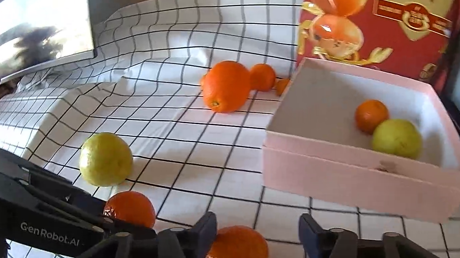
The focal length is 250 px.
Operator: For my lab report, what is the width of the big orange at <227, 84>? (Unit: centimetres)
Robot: 6.6 cm.
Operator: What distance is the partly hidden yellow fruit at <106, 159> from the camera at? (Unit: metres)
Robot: 0.224 m.
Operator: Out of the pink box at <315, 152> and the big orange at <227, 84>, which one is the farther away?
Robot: The big orange.
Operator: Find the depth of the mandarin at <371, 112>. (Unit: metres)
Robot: 0.289 m.
